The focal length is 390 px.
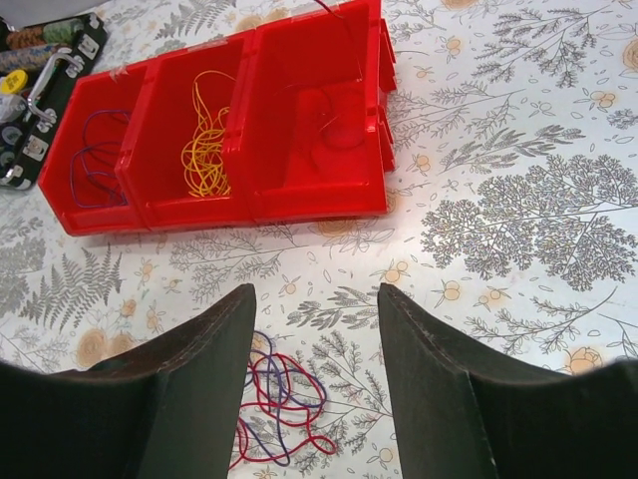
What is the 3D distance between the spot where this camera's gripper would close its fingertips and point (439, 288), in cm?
17.5

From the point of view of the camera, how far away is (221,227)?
39.7cm

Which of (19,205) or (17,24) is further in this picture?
(17,24)

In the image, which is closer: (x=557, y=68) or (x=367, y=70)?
(x=367, y=70)

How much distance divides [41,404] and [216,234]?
1.194 feet

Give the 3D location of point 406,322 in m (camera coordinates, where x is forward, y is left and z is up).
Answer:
(0.101, -0.022, -0.020)

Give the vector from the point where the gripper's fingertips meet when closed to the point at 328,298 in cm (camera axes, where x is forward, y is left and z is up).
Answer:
(17.8, -0.9, -2.7)

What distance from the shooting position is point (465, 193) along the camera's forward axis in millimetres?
317

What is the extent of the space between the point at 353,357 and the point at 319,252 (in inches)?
3.72

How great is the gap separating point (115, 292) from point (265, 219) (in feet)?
0.663

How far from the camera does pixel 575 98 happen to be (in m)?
0.311

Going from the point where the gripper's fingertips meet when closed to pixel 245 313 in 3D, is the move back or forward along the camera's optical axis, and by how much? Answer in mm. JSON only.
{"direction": "back", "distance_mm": 21}

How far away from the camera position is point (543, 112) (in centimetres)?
31.7

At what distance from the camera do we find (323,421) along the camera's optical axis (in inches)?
11.52

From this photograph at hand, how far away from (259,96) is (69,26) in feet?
1.502

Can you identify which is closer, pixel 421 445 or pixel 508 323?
pixel 421 445

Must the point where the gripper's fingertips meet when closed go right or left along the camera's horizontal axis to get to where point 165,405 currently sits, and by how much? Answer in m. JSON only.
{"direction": "left", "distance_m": 0.024}

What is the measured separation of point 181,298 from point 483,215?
28.5 centimetres

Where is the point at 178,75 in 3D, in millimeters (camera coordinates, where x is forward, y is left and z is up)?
(415, 150, 180)

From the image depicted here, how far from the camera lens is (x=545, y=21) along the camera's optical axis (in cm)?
34.7

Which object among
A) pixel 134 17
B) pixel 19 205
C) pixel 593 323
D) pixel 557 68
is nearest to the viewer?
pixel 593 323

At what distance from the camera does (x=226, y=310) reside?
112mm

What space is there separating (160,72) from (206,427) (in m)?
0.405

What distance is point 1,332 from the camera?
0.463 meters

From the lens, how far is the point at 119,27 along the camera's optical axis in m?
0.628

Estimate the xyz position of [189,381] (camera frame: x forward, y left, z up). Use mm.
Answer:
(75, 25, -27)

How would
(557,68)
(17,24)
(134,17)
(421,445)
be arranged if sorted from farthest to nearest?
(17,24), (134,17), (557,68), (421,445)
